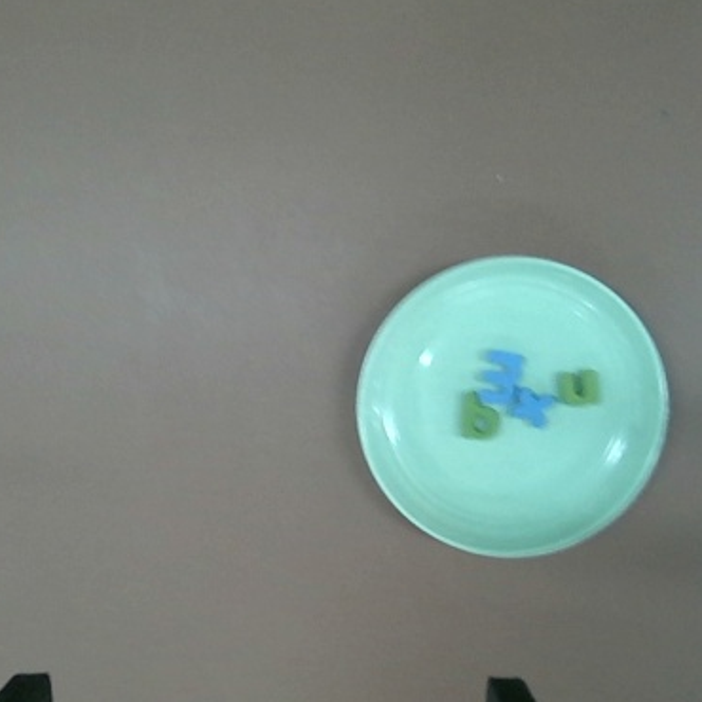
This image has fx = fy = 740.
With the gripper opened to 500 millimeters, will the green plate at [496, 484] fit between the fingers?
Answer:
yes
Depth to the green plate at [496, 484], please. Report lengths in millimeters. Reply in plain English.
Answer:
The green plate at [496, 484] has a depth from the camera of 520 millimeters.
